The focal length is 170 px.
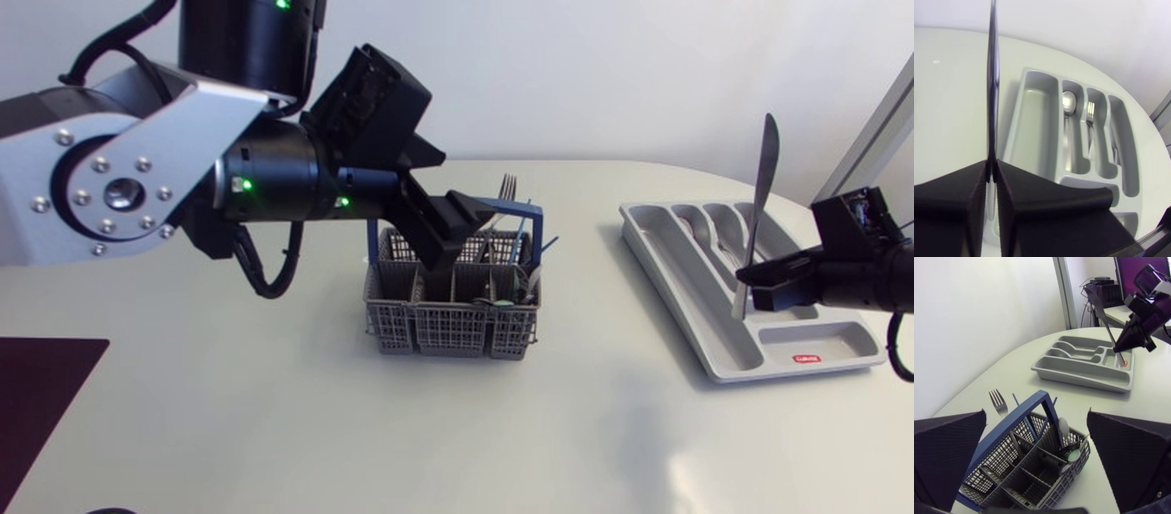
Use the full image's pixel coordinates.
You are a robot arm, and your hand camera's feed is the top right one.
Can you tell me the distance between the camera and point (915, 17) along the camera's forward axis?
19.09 inches

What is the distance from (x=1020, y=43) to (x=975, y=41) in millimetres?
169

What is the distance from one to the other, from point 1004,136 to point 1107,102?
0.26 meters

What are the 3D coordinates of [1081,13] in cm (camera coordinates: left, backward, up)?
(-17.3, -50.1, 40.4)

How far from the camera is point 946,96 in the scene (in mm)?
331

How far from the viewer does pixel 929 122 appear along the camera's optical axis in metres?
0.28

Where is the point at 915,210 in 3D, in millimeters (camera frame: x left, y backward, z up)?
(32, -32, -24)

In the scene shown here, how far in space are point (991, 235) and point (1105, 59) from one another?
2.303ft

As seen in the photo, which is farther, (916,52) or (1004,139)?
(916,52)

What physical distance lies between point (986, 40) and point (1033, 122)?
1.281 ft

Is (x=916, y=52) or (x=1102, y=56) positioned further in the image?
(x=1102, y=56)

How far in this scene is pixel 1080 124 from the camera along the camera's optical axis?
1.191 ft

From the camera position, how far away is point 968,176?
0.207 ft

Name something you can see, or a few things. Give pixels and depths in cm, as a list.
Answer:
- spoon (1068, 102): 39.6 cm

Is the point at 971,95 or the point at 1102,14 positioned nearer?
the point at 971,95

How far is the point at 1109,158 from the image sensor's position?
0.33 meters

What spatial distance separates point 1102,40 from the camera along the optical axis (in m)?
0.57

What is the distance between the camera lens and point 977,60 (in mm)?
441
